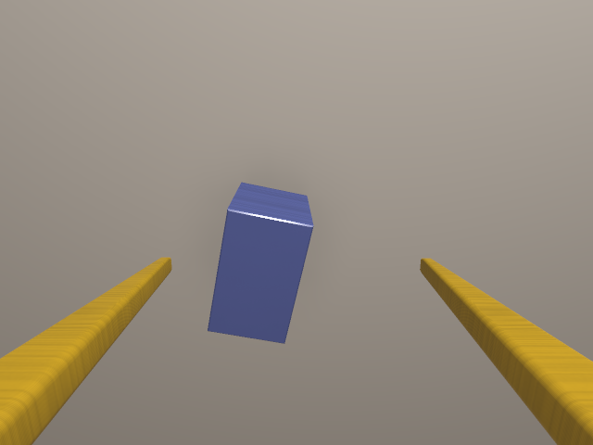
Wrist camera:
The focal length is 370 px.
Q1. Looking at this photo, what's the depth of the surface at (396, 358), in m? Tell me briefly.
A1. Roughly 0.283 m.

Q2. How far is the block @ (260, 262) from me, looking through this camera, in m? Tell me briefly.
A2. Maybe 0.187 m.

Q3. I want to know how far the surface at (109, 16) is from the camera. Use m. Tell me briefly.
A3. 0.203 m.

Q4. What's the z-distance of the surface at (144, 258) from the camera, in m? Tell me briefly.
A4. Around 0.250 m.

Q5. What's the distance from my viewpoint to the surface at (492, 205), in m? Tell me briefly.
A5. Looks like 0.245 m.

